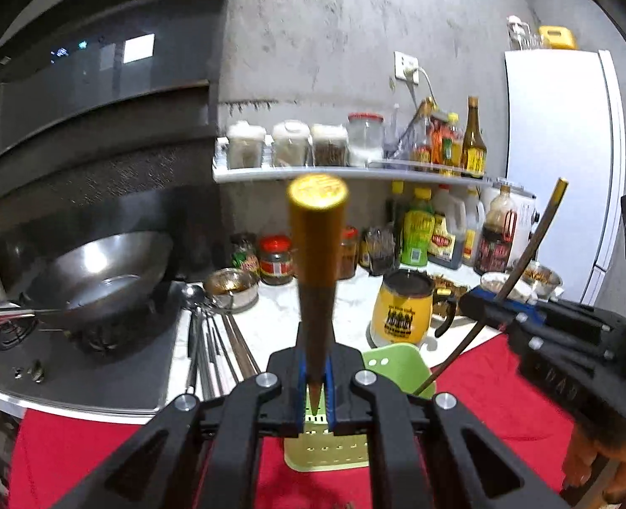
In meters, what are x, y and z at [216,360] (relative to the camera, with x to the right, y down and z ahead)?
(-0.165, 0.180, 0.392)

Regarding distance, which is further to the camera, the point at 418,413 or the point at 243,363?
the point at 243,363

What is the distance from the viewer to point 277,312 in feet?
1.777

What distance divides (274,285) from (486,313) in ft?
1.834

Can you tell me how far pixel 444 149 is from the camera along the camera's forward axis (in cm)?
62.6

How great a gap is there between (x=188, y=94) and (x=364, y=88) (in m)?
0.451

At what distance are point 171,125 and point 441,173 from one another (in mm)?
696

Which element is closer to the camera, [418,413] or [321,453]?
[418,413]

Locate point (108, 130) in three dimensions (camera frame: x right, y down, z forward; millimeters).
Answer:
(-479, -300, 413)

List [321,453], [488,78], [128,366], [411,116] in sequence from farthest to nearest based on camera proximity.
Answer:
[488,78], [411,116], [128,366], [321,453]

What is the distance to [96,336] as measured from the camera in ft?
1.167

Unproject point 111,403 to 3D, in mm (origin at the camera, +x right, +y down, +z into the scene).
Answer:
(-310, 222, 253)

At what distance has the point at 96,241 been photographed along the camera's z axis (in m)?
0.476

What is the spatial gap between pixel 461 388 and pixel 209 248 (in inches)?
24.96

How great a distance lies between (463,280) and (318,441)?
67.0cm

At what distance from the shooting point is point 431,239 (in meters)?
0.768

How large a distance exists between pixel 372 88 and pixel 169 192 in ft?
1.964

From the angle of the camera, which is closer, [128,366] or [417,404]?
[417,404]

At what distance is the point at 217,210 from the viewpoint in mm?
602

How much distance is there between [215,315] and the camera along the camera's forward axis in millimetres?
515

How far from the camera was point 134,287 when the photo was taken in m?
0.329

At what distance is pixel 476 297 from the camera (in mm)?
141

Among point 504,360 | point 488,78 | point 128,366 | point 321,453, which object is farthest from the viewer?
point 488,78
